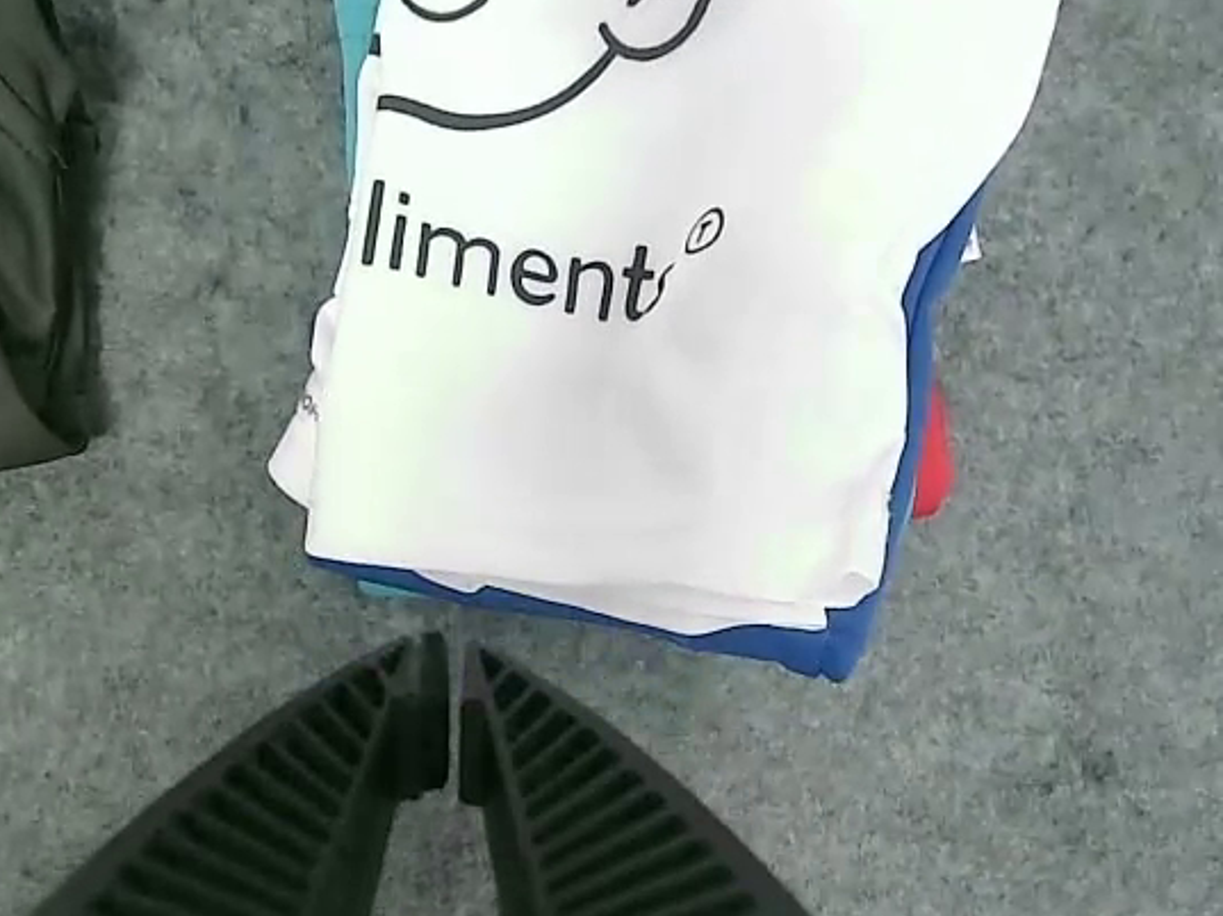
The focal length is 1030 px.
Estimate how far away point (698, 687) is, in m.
0.293
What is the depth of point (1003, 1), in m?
0.213
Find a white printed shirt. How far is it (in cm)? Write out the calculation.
Location: (666, 292)
Edge pixels: (349, 201), (934, 320)
Apparent size = √((934 − 349)² + (320 − 201)²) = 597 px
True size ≈ 13.4 cm
Distance = focal length × true size / apparent size = 1030 × 13.4 / 597 = 23.1 cm
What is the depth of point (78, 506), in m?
0.265
